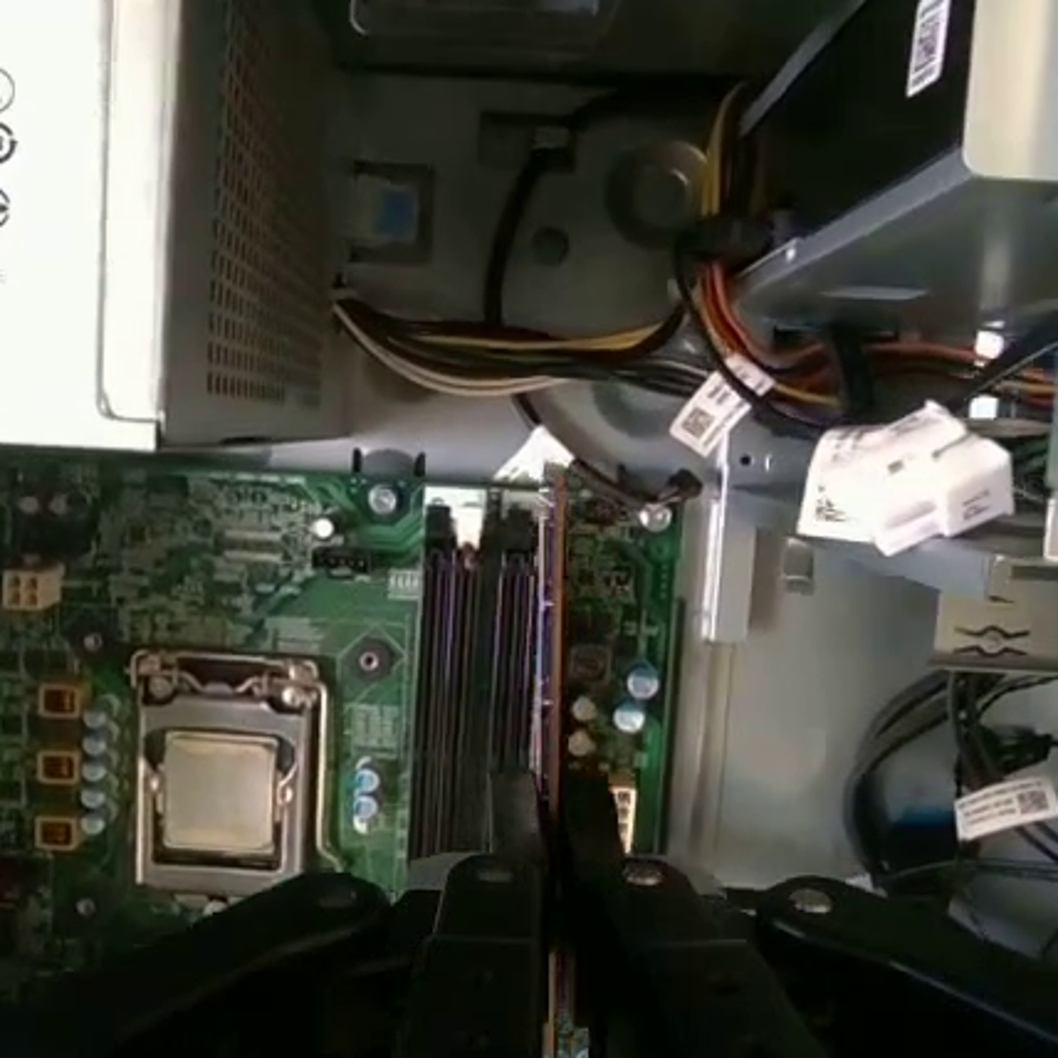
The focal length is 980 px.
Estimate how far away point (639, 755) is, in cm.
26.5
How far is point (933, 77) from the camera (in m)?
0.121
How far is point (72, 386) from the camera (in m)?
0.116
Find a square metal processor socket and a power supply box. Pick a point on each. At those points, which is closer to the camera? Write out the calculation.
Square metal processor socket: at (218, 774), depth: about 26.2 cm
Power supply box: at (6, 149), depth: about 11.4 cm
Compare the depths: 11.4 < 26.2
Closer to the camera: power supply box
